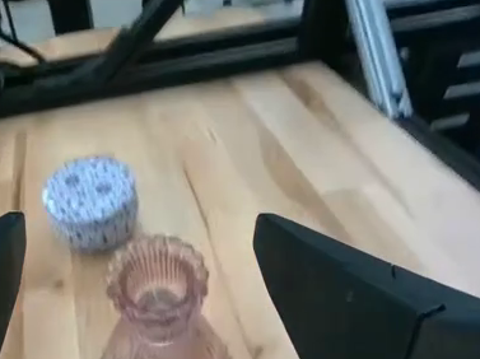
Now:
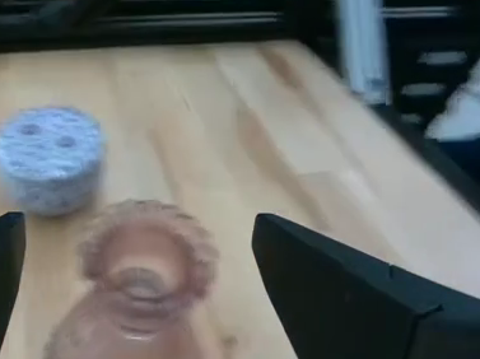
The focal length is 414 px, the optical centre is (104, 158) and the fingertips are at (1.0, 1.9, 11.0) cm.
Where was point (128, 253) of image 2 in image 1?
[146, 278]
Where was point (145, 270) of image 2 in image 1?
[161, 290]
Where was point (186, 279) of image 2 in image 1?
[189, 290]
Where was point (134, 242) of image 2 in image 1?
[149, 268]
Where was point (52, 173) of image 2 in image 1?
[91, 215]
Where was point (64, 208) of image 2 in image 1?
[105, 244]
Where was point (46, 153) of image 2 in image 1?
[86, 198]
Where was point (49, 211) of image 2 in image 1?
[93, 248]
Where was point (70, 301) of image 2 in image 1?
[111, 329]
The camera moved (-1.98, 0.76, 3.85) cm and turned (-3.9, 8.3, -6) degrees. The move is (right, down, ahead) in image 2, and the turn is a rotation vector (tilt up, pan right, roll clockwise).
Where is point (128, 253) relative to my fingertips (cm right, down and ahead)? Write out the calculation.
In image 1: (146, 278)
Lens distortion: small
With the camera's turn undone = (146, 278) rotated by (3.9, -8.3, 6) degrees = (75, 248)
Disparity in x = 75 - 128 = -53 px
Pixels from centre = 75 - 104 = -29 px
Depth = (focal length * move right - pixels from centre * move ahead) / disparity = (414 * (-1.98) - (-29) * 3.85) / (-53) = (-819.72 - (-111.65)) / (-53) = -708.07 / (-53) = 13.4 cm
Right of the camera = (x - centre x) * depth / focal length = (128 - 104) * 13.4 / 414 = 0.8 cm
Down from the camera = (y - centre y) * depth / focal length = (253 - 158) * 13.4 / 414 = 3.1 cm
Offset = (right, down, depth) - fingertips = (0.8, 3.1, 13.4) - (1.0, 1.9, 11.0) = (-0.2, 1.2, 2.4) cm
If I closed now, would that point be between the fingertips? no
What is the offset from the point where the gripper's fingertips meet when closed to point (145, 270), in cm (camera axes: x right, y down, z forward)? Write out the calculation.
In image 1: (161, 290)
Lens distortion: small
With the camera's turn undone = (161, 290) rotated by (3.9, -8.3, 6) degrees = (88, 261)
Disparity in x = 88 - 145 = -57 px
Pixels from centre = 88 - 104 = -16 px
Depth = (focal length * move right - pixels from centre * move ahead) / disparity = (414 * (-1.98) - (-16) * 3.85) / (-57) = (-819.72 - (-61.6)) / (-57) = -758.12 / (-57) = 13.3 cm
Right of the camera = (x - centre x) * depth / focal length = (145 - 104) * 13.3 / 414 = 1.3 cm
Down from the camera = (y - centre y) * depth / focal length = (270 - 158) * 13.3 / 414 = 3.6 cm
Offset = (right, down, depth) - fingertips = (1.3, 3.6, 13.3) - (1.0, 1.9, 11.0) = (0.3, 1.7, 2.3) cm
If I closed now, would that point be between the fingertips? no
